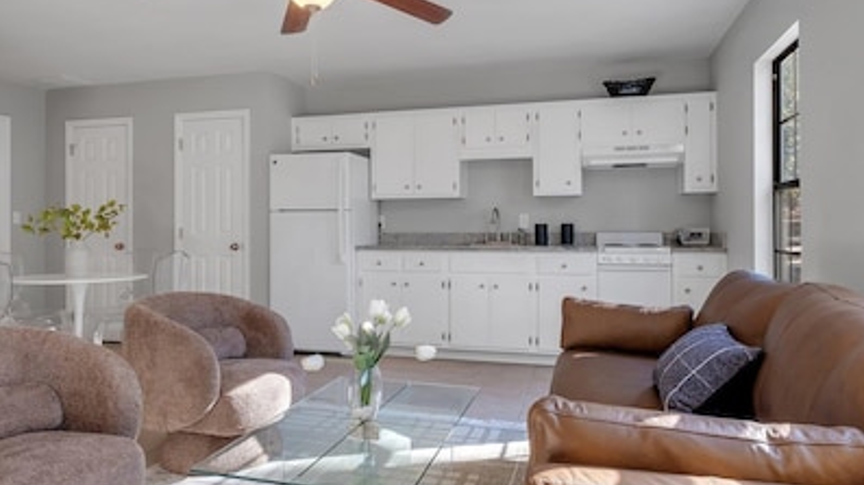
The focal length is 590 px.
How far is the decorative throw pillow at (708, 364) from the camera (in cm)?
197.9
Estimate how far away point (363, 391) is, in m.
2.285
